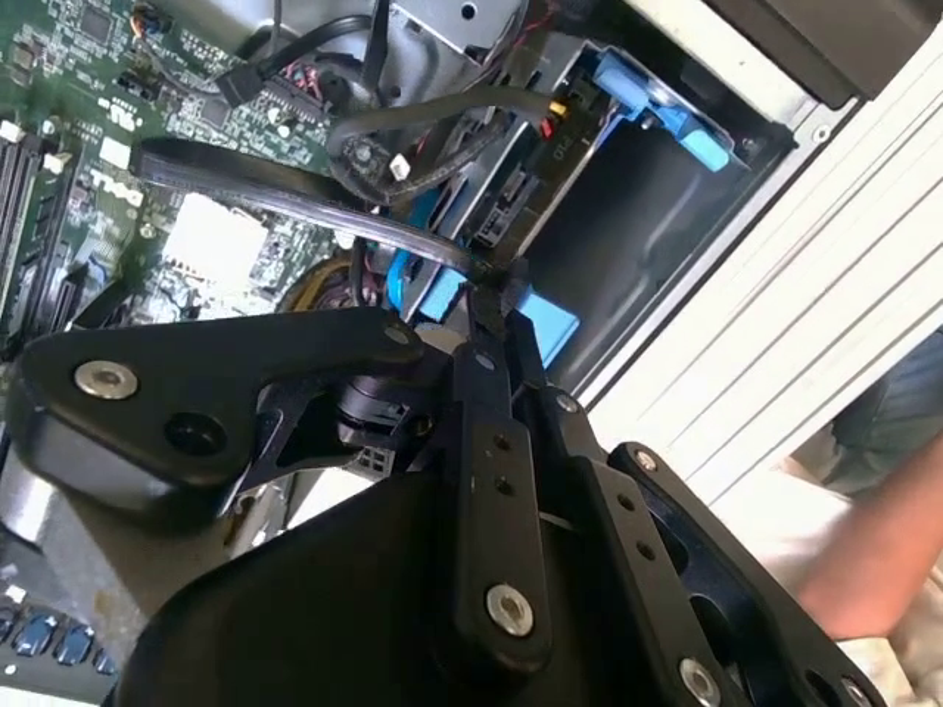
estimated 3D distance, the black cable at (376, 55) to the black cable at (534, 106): 81 millimetres
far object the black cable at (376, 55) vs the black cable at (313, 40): the black cable at (313, 40)
